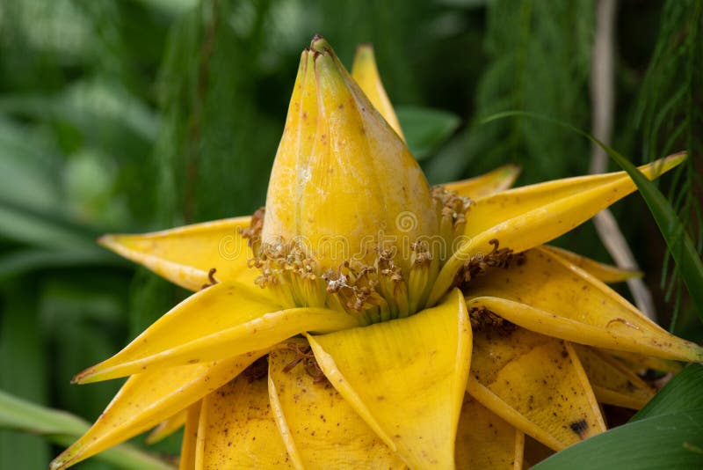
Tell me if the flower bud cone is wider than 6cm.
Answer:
No.
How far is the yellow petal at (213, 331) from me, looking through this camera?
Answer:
35.4cm.
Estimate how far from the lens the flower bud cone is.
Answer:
34.8cm.
